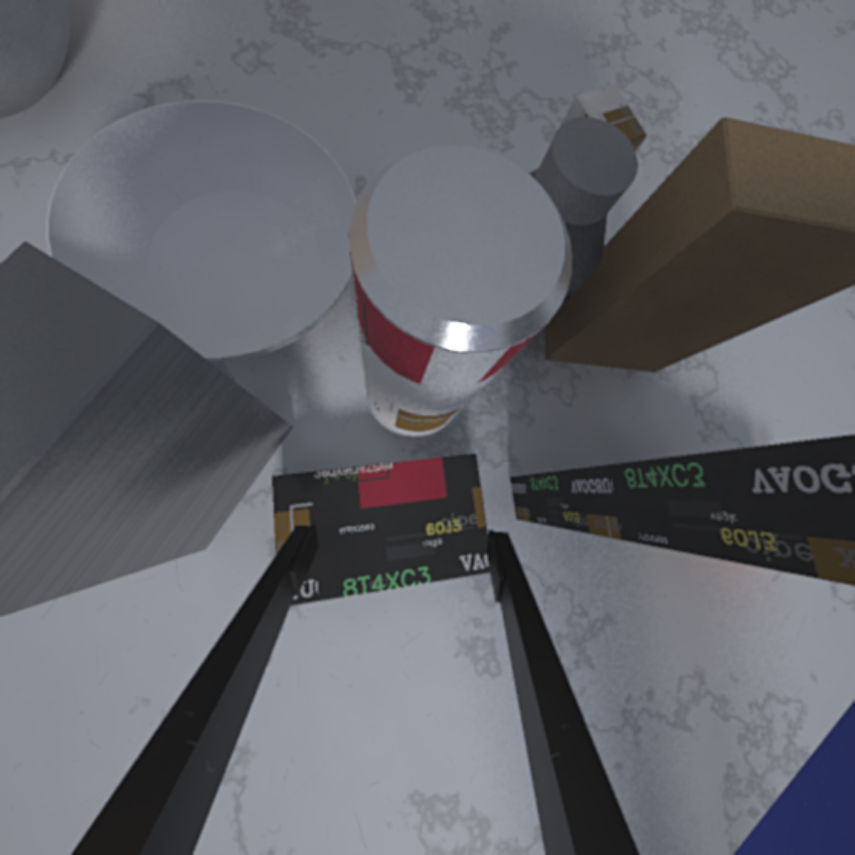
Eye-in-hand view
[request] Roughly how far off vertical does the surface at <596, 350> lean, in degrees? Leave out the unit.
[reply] 0
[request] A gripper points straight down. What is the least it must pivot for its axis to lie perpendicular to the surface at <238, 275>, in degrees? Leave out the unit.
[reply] 0
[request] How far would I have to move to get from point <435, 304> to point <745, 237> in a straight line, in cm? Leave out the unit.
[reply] 11.6
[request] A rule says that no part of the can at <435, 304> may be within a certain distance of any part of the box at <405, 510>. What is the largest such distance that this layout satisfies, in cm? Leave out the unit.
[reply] 1.3
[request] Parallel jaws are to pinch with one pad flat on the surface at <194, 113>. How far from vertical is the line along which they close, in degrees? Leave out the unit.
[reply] 78
